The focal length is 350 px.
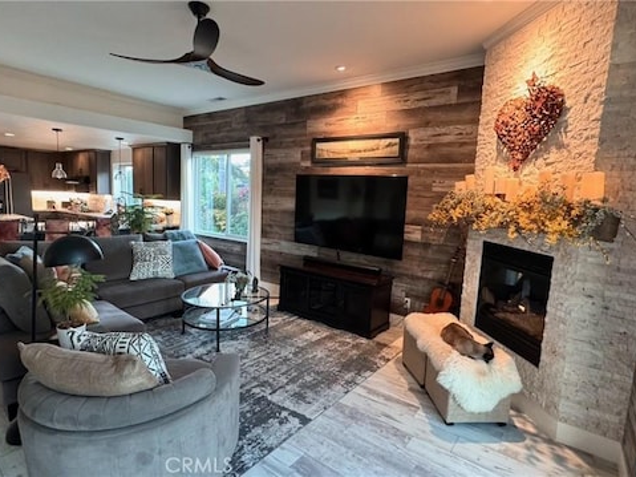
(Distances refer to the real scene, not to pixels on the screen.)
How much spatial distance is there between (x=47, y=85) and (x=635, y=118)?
6204 millimetres

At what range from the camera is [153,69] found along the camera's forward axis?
13.9ft

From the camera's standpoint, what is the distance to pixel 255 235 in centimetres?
533

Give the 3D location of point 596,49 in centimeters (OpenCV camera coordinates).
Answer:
(167, -113, 209)

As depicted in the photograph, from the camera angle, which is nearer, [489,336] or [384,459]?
[384,459]

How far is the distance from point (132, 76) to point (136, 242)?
2137 millimetres

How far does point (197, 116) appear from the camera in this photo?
6217mm

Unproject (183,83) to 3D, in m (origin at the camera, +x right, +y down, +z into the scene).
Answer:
(-1.78, -2.07, 4.72)

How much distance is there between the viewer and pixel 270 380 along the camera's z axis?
2865 mm

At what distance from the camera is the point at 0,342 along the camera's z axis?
2.35 m

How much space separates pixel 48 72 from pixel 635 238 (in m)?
6.17

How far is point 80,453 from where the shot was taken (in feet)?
4.54

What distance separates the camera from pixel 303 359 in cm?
326

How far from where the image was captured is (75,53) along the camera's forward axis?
384 centimetres

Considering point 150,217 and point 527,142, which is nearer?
point 527,142

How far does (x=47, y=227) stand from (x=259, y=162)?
10.7 feet

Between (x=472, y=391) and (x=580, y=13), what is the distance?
8.20 feet

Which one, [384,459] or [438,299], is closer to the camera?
[384,459]

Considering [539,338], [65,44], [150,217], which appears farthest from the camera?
[150,217]

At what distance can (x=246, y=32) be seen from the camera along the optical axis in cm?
314

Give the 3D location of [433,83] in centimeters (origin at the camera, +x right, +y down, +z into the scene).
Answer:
(123, -166, 374)

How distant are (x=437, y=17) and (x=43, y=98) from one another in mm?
4977

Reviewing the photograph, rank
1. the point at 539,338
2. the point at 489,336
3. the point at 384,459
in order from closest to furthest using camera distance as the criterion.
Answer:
the point at 384,459, the point at 539,338, the point at 489,336
